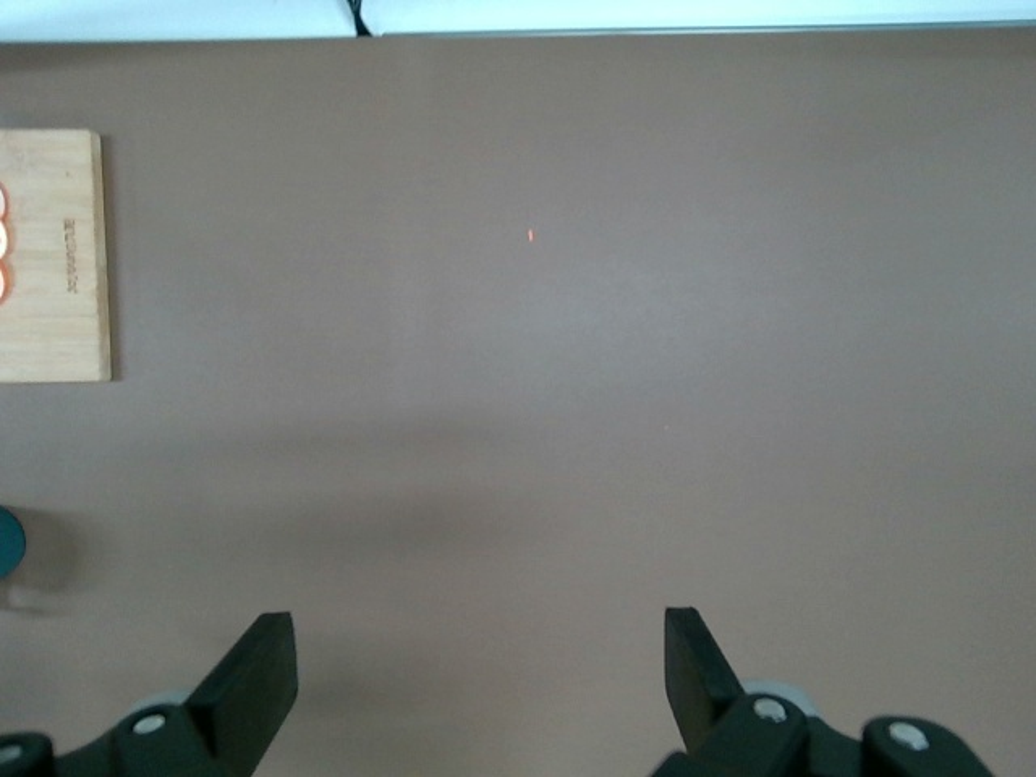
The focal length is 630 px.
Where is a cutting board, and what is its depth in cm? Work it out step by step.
Pixel: (55, 340)
Opposite edges: (55, 130), (55, 381)
Apparent span = 381 − 130 = 251 px
True span ≈ 23.6 cm
Distance = focal length × true span / apparent span = 630 × 23.6 / 251 = 59.2 cm
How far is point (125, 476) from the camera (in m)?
0.62
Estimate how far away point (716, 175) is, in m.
0.61
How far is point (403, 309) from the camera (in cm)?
61.3
